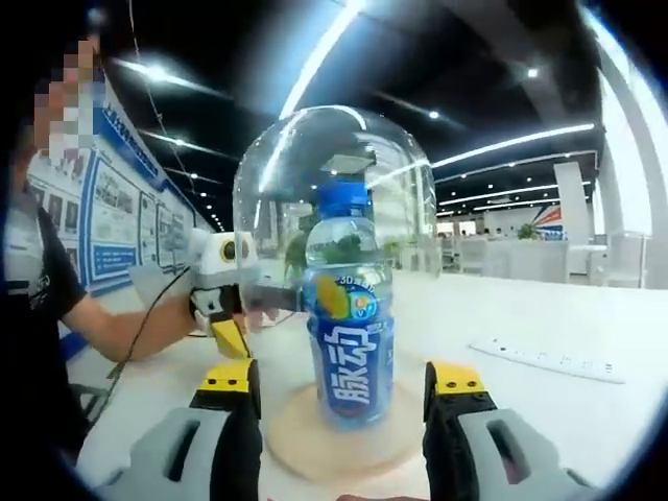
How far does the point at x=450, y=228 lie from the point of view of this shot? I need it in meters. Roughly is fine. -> 4.87 meters
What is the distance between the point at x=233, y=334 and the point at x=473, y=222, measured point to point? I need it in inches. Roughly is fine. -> 211 inches
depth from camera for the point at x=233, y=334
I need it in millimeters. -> 162 millimeters
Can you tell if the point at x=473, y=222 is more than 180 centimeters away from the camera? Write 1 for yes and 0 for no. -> 1
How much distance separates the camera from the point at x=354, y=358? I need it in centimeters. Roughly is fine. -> 15 centimeters
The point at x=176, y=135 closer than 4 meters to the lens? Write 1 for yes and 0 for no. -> 1
